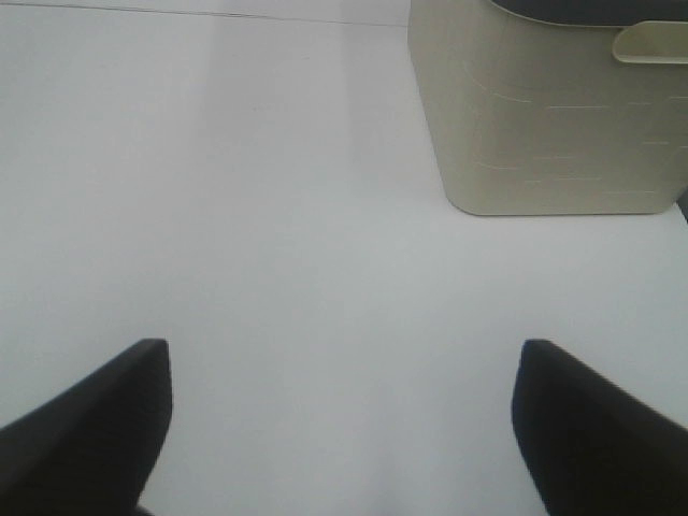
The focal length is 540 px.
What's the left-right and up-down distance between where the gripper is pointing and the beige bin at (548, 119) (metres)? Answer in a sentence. Move the gripper 0.157 meters to the right and 0.013 meters up.
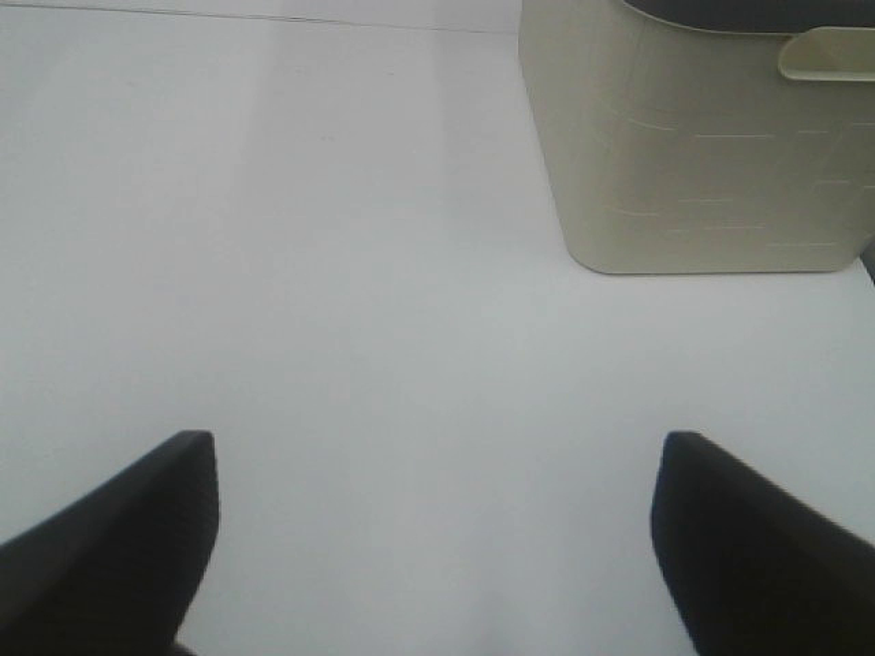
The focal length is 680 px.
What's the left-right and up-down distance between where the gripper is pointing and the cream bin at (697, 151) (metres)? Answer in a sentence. Move the gripper 0.156 meters to the right and 0.013 meters up.
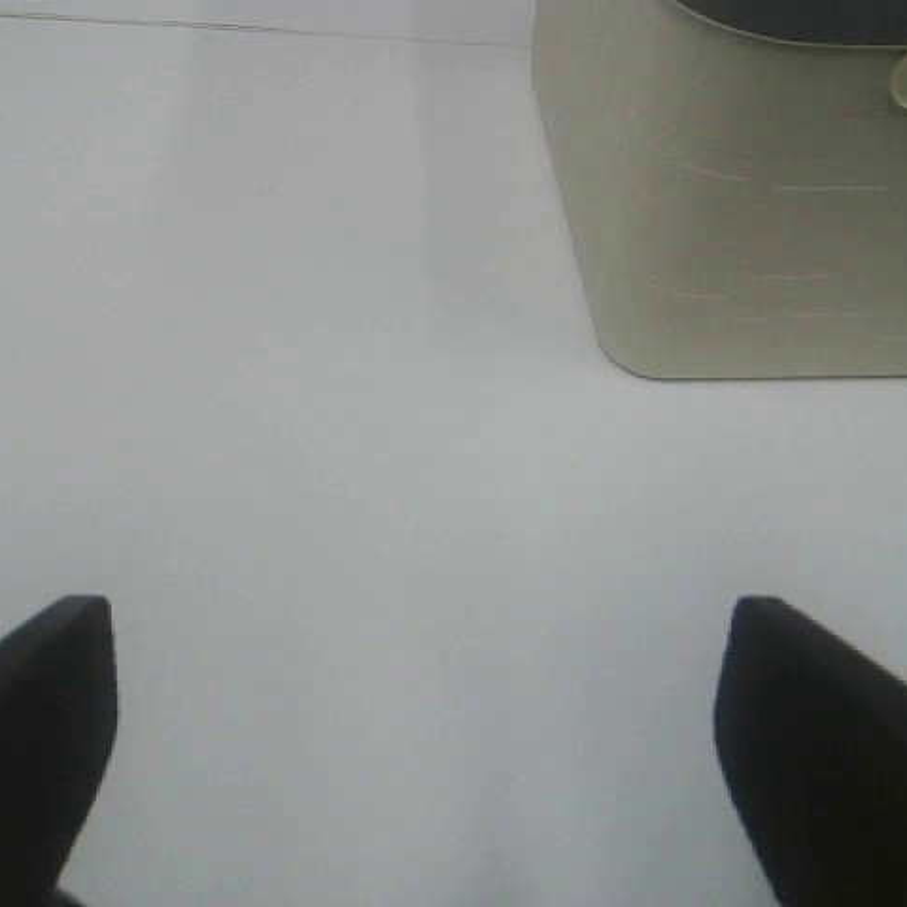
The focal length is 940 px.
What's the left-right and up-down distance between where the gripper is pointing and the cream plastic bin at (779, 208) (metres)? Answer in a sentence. Move the gripper 0.156 meters to the right and 0.013 meters up.
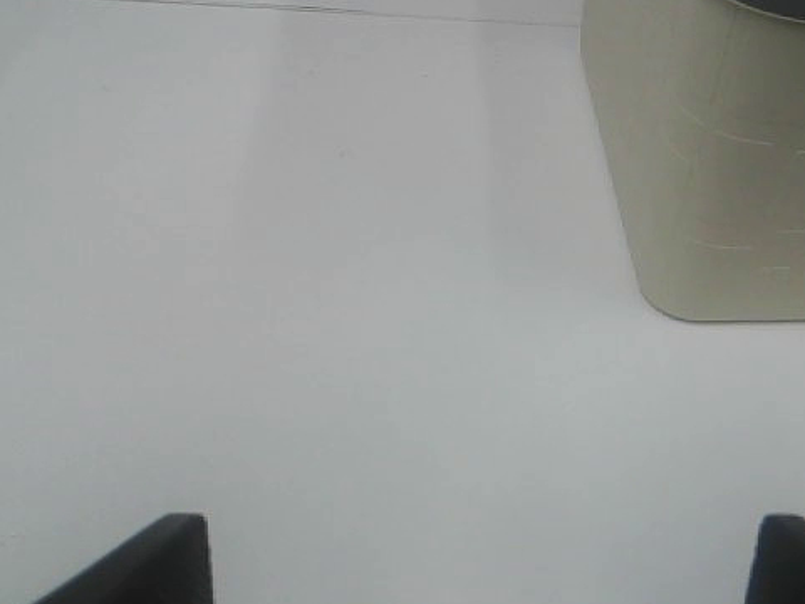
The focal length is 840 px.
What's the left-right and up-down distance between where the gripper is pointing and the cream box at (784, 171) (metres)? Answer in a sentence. Move the gripper 0.148 meters to the right and 0.013 meters up.
